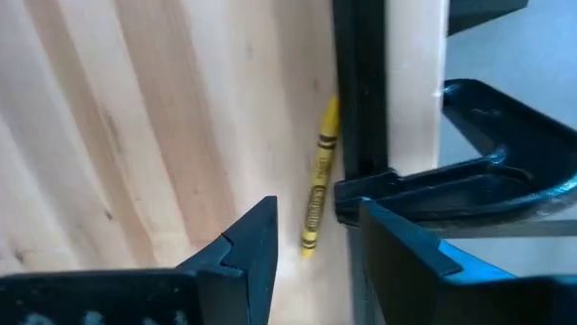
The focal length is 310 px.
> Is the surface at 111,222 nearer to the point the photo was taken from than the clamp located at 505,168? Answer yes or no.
No.
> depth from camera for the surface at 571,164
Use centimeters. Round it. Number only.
11
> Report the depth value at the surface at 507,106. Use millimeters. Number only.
160
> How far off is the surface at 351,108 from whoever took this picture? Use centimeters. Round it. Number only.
13
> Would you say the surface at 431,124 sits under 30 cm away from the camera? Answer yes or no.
Yes.
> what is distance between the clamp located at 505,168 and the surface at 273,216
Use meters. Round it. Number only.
0.09
